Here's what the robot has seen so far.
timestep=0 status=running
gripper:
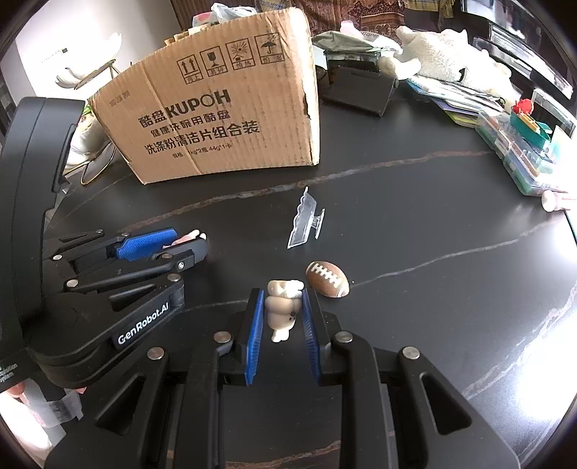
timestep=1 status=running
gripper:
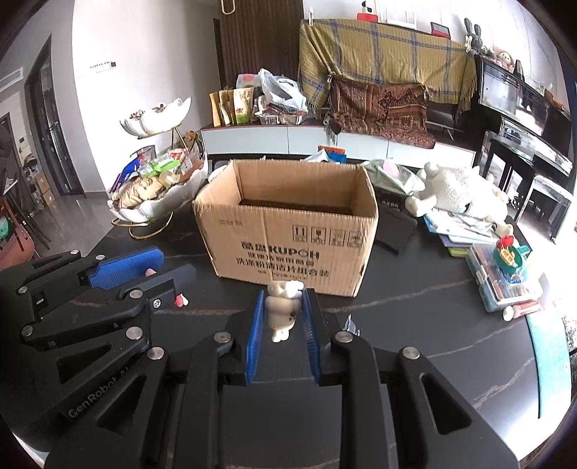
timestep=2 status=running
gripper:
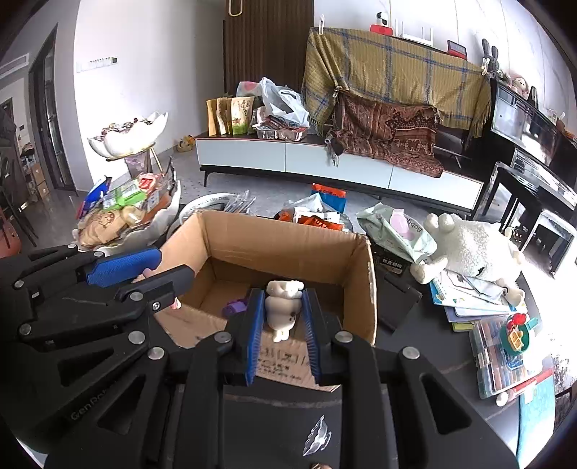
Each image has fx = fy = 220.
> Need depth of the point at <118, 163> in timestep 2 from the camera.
1.728 metres
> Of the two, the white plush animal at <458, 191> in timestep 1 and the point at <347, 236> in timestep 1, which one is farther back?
The white plush animal at <458, 191> in timestep 1
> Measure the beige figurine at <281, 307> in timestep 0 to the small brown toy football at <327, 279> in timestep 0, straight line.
0.037 metres
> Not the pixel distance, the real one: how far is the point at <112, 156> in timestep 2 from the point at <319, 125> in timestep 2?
1.257 metres
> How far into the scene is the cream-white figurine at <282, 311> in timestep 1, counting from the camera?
0.111 metres
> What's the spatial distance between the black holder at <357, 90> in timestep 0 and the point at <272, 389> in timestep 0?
0.362 metres
